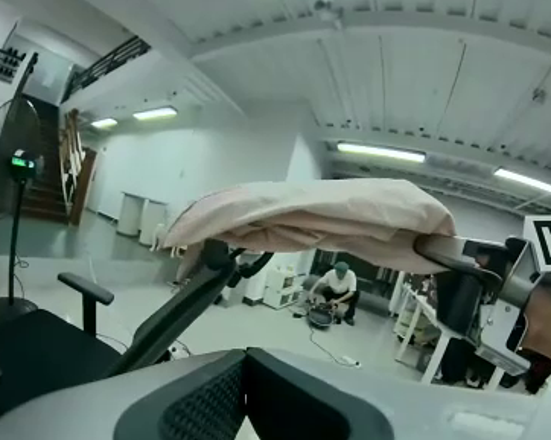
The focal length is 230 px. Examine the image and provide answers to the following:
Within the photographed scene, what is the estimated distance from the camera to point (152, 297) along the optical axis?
7.369ft

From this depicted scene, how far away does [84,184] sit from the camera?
314.0cm

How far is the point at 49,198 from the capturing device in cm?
314.9

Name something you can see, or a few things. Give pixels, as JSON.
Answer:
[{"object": "garment", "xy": [315, 213]}]

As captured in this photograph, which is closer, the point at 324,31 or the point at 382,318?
the point at 324,31

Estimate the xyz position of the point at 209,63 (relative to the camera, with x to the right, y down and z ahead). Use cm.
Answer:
(-79.1, -200.6, 253.2)

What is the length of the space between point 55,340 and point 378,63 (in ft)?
10.219

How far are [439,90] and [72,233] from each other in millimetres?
4980

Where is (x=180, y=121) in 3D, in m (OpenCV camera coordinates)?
(-1.760, -1.901, 3.941)

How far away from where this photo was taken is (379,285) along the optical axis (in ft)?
15.973

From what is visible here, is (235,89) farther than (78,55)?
No

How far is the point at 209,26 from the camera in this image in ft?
6.469

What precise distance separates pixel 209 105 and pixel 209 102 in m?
0.070

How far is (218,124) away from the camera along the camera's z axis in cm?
359.3

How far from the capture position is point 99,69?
3804 millimetres

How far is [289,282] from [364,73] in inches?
112.59

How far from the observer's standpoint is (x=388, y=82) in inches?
89.36

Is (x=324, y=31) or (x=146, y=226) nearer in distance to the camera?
(x=324, y=31)
